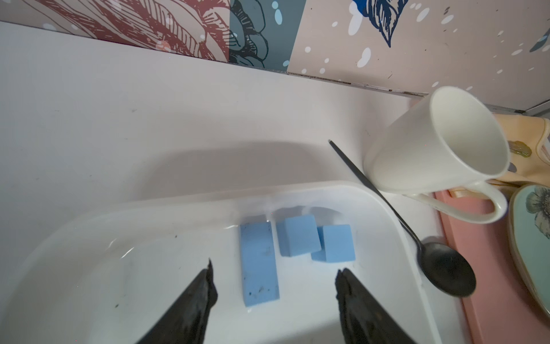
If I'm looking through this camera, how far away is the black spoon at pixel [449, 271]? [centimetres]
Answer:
20.9
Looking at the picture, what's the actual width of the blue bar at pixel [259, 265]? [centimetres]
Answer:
3.0
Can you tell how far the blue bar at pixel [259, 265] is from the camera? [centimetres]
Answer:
16.5
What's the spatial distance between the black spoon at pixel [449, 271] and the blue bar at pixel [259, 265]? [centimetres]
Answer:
20.9
